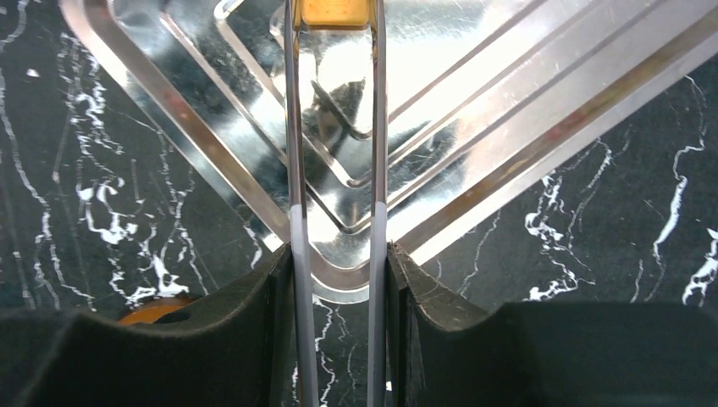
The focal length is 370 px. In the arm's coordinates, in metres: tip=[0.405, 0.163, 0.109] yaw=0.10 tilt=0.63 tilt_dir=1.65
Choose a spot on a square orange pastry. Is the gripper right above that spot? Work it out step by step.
Square orange pastry: at (350, 17)
Going straight down, the gripper lands at: (343, 200)
Error right in the image ≈ 0.005 m
Error up in the image ≈ 0.091 m
Image right, in the arm's axes = (cos(yaw), sin(yaw)) = (cos(0.10), sin(0.10)) = (0.995, 0.100)
Image up, in the arm's axes = (-sin(yaw), cos(yaw)) = (-0.100, 0.995)
Move = error right × image right + error up × image up = 0.005 × (0.995, 0.100) + 0.091 × (-0.100, 0.995) = (-0.004, 0.091) m
New position = tip + move = (0.405, 0.163) + (-0.004, 0.091) = (0.401, 0.254) m
Distance to move = √((-0.004)² + 0.091²) = 0.091 m
Lined up (within 0.02 m)? 0.091 ≥ 0.02, so no
